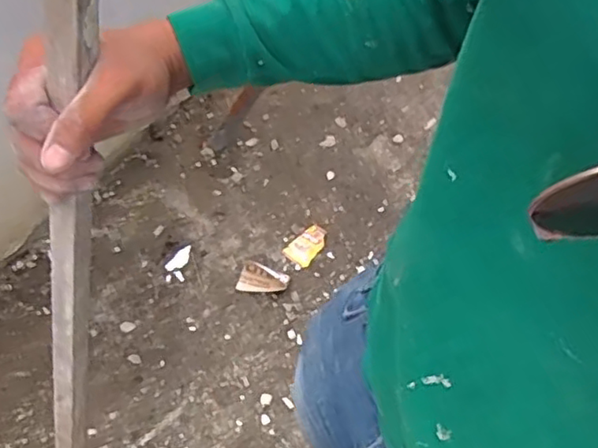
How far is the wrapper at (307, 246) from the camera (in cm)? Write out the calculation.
Edges: (321, 227), (292, 262)
Actual span ≈ 11.8 cm
Span in the image = √((321 − 292)² + (262 − 227)²) = 45 px
Focal length ≈ 630 px
Depth = focal length × actual span / span in the image = 630 × 11.8 / 45 = 165.2 cm
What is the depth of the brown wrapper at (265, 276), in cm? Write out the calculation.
Edges: (238, 278), (290, 278)
Actual span ≈ 12.9 cm
Span in the image = 290 − 238 = 52 px
Depth = focal length × actual span / span in the image = 630 × 12.9 / 52 = 156.3 cm
